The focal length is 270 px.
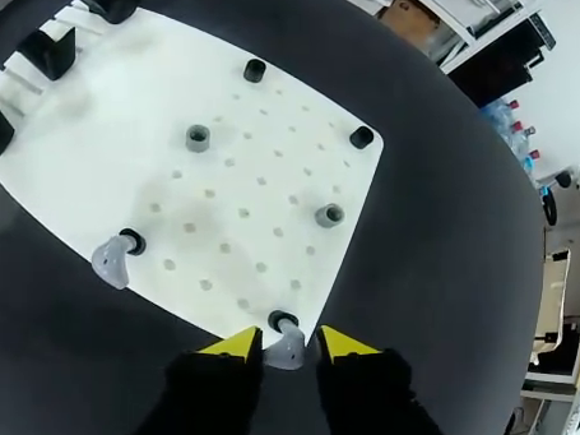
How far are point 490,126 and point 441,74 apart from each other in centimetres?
10.3

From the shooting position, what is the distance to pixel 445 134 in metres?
0.22

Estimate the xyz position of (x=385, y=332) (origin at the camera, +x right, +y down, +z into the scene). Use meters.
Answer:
(0.061, 0.073, 0.154)

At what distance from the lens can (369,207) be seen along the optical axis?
169 mm

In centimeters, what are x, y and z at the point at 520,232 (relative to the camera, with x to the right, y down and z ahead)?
(30.0, 1.5, 25.6)

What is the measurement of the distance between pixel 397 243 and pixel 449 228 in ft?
0.21

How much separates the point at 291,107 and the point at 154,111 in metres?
0.08

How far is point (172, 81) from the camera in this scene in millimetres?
135

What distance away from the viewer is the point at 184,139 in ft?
0.43

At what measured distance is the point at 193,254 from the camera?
121 millimetres

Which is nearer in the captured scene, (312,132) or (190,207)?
(190,207)

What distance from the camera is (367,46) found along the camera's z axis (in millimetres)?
214

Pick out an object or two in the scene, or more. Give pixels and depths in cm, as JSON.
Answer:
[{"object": "pale earbud", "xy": [287, 346], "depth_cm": 9.5}]

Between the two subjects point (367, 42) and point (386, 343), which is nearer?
point (386, 343)

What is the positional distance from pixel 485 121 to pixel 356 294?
309 millimetres

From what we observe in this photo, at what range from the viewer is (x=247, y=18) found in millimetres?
174

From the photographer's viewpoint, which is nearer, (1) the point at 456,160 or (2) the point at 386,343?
(2) the point at 386,343

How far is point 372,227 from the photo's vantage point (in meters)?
0.17
